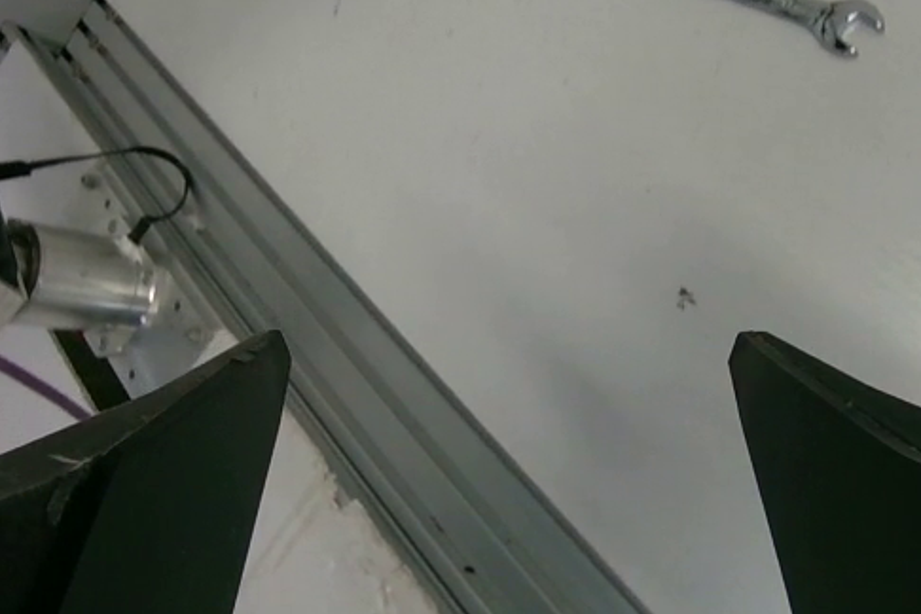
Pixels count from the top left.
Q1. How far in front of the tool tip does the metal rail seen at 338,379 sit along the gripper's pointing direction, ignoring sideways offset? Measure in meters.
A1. 0.145 m

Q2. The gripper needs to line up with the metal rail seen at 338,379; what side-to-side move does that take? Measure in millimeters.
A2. left 101 mm

